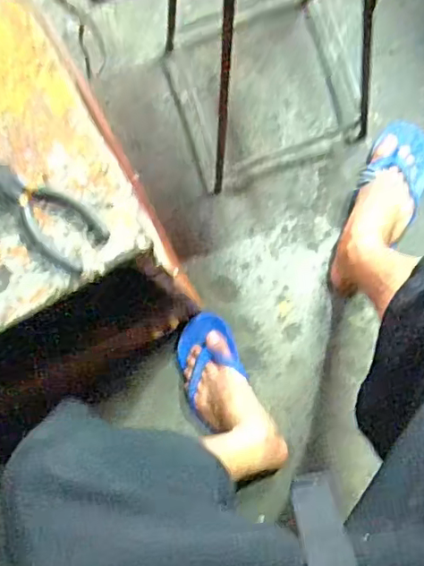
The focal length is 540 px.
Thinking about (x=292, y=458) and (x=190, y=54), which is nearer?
(x=292, y=458)

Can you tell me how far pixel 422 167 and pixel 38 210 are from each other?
2.234 ft

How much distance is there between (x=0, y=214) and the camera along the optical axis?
1.638 feet

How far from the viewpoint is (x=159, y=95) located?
103.2 centimetres

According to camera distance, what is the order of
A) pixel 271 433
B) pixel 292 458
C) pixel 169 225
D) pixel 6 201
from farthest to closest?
pixel 169 225 > pixel 292 458 > pixel 271 433 > pixel 6 201

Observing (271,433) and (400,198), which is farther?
(400,198)

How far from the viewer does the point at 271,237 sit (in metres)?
0.983

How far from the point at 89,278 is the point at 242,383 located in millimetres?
437

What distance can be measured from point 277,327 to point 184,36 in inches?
19.47

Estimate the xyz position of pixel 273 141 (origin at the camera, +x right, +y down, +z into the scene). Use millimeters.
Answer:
(106, -220, 1002)

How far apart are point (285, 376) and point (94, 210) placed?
0.550 metres

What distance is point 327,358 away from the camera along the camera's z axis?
0.949 m

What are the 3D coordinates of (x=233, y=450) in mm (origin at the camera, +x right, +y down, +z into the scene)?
(30, 242, 741)

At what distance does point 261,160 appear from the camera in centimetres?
100.7

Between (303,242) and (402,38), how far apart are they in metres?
0.361

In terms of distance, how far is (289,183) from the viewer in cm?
99.6

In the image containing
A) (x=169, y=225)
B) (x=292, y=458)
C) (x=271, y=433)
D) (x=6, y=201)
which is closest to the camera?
(x=6, y=201)

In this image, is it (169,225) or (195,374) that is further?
(169,225)

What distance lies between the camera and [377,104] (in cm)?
101.8

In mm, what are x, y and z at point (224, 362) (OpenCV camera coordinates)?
(21, 140, 891)

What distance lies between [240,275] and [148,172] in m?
0.242

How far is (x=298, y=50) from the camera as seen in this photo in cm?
103.7

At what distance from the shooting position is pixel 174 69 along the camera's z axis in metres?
1.037
